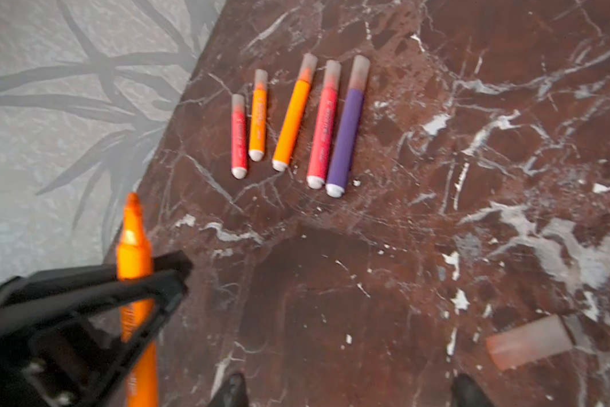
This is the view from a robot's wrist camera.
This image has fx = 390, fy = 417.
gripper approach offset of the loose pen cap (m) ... 0.068
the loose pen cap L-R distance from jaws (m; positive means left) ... -0.091
